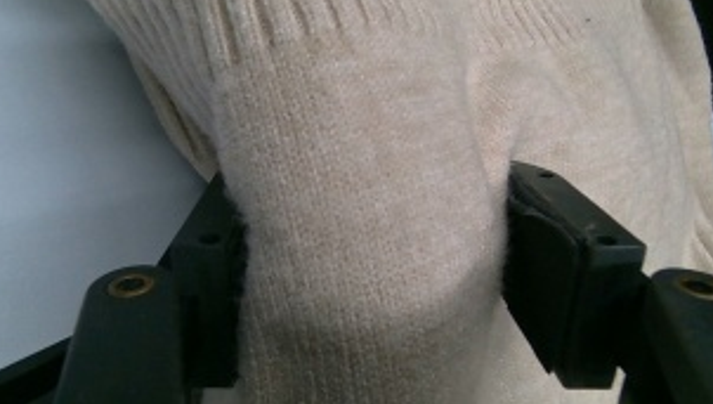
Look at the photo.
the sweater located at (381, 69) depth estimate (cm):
7.4
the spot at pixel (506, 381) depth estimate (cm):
8.7
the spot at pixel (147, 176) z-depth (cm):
10.9
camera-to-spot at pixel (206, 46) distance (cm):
6.8
